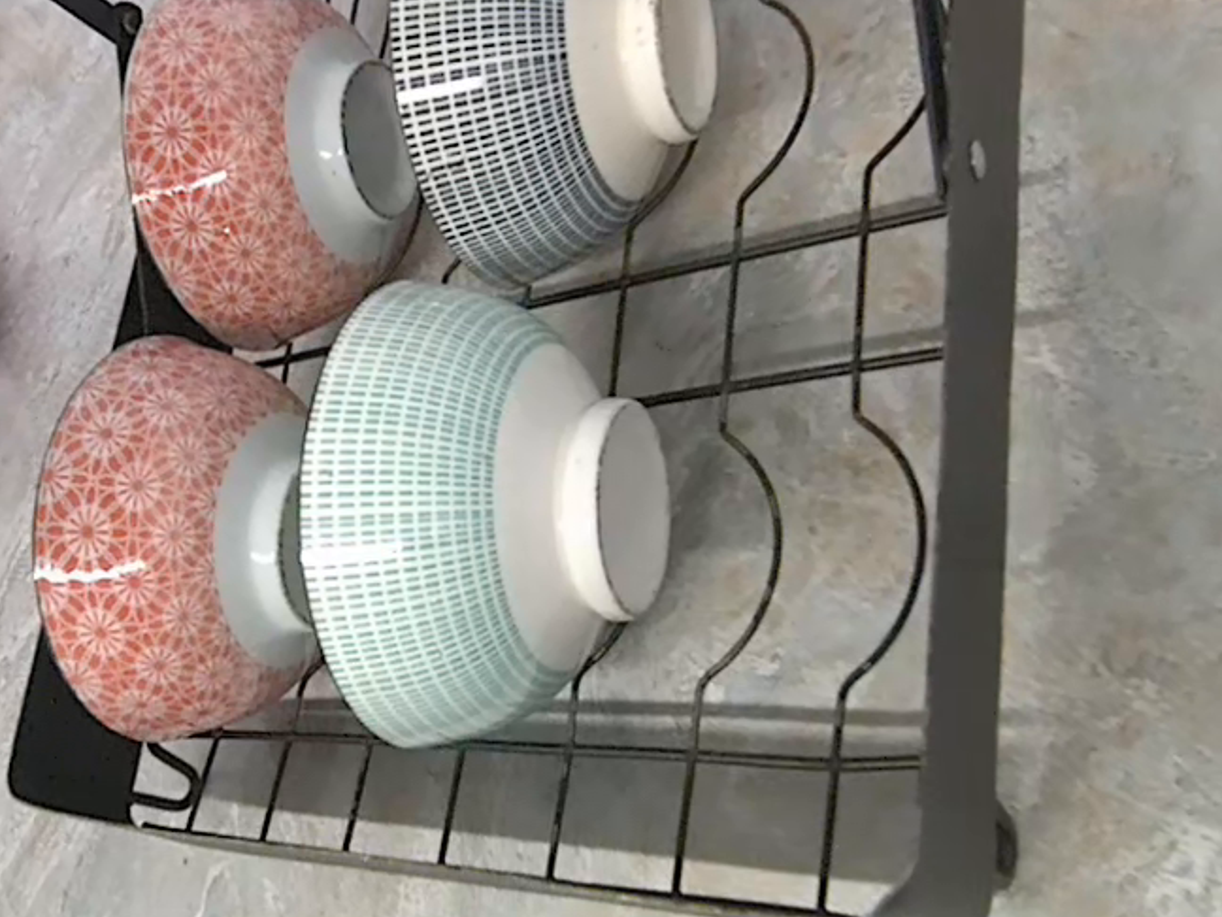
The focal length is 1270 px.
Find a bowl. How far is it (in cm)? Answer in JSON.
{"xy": [485, 483], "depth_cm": 28.8}
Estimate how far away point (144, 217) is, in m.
0.403
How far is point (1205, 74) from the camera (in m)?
0.312
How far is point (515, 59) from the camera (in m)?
0.327
